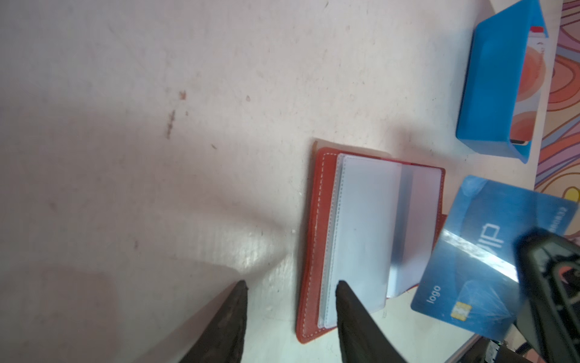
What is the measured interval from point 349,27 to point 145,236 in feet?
0.454

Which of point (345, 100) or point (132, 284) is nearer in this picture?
point (132, 284)

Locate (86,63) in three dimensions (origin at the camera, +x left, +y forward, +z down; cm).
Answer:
(6.3, 6.2, -3.3)

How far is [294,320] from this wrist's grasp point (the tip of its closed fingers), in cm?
3.4

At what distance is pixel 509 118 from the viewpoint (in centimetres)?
17.4

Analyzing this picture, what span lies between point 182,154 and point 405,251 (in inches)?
6.36

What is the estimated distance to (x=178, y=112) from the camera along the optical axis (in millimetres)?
76

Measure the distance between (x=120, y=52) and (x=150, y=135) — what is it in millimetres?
25

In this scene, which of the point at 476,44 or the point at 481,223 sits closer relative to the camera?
the point at 481,223

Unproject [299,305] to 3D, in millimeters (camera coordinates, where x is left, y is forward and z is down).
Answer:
(-4, 114, 67)

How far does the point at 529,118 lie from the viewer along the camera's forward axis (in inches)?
7.52

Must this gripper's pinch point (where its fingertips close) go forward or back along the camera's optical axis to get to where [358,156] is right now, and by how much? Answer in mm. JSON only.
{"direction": "forward", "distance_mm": 21}

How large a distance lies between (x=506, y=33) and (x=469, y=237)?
19.5 cm

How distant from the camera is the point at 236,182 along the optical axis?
0.297 ft

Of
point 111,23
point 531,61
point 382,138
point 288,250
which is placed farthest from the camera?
point 531,61

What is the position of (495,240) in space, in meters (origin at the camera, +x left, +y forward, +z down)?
(-0.115, 0.114, 0.033)

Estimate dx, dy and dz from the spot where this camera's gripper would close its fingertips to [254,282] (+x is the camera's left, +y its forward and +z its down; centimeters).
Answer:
(1.8, 0.7, -0.2)

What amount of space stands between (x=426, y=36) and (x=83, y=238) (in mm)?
233

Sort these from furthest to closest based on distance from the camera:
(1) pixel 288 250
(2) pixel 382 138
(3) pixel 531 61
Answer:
1. (3) pixel 531 61
2. (2) pixel 382 138
3. (1) pixel 288 250

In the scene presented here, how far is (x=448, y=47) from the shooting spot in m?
0.184

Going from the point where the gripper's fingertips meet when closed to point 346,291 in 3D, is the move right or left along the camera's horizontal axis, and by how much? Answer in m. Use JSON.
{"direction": "right", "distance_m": 0.023}

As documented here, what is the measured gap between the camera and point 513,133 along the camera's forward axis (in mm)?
193

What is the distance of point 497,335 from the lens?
12.2 cm

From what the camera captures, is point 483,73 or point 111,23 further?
point 483,73

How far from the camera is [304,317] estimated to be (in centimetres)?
11.3

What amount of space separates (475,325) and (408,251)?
0.166ft

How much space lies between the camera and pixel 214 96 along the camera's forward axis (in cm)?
8.1
